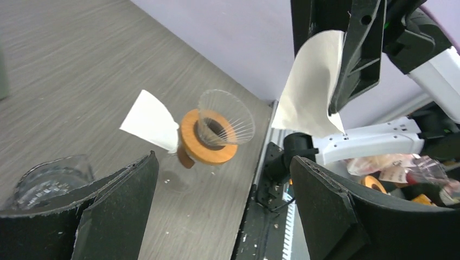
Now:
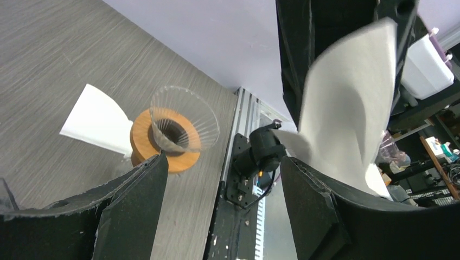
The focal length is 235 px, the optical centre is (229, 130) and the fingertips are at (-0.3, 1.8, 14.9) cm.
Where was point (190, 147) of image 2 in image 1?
[229, 141]
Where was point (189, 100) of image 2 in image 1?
[229, 102]
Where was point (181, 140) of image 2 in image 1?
[221, 136]
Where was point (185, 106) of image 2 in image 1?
[226, 108]
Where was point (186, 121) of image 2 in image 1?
[226, 121]
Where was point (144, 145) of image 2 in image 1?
[190, 138]
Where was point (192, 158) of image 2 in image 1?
[230, 152]
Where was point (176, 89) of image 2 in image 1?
[219, 92]
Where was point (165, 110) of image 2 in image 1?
[208, 111]
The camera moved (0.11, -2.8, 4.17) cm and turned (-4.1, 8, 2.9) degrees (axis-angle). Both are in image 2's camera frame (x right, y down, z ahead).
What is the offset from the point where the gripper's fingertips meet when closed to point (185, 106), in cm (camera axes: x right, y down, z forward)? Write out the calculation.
Same point in image 1: (226, 108)
Lens distortion: small, but the point shifts too little to triangulate reliably
Depth ≈ 33.0 cm
Right of the camera = (x - centre x) * depth / focal length = (185 - 229) * 33.0 / 235 = -6.2 cm
Down from the camera = (y - centre y) * depth / focal length = (106 - 130) * 33.0 / 235 = -3.4 cm
From the fingertips = (right, down, depth) - fingertips = (-6.2, -3.4, 33.0) - (-0.3, 1.8, 14.9) = (-5.9, -5.2, 18.1) cm
Would closing now pinch that exact spot? no
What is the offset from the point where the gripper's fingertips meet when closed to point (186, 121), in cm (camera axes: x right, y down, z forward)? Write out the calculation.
Same point in image 1: (226, 121)
Lens distortion: small
With the camera's turn undone = (226, 121) rotated by (4.1, -8, -2.9) degrees = (192, 105)
Disparity in y = 105 - 121 = -16 px
Pixels from centre = 105 - 130 = -25 px
Depth = (focal length * move down - pixels from centre * move ahead) / disparity = (235 * (-2.8) - (-25) * 4.17) / (-16) = (-658 - (-104.25)) / (-16) = -553.75 / (-16) = 34.6 cm
Right of the camera = (x - centre x) * depth / focal length = (186 - 229) * 34.6 / 235 = -6.3 cm
Down from the camera = (y - centre y) * depth / focal length = (121 - 130) * 34.6 / 235 = -1.3 cm
From the fingertips = (right, down, depth) - fingertips = (-6.3, -1.3, 34.6) - (-0.3, 1.8, 14.9) = (-6.0, -3.1, 19.7) cm
Would closing now pinch that exact spot? no
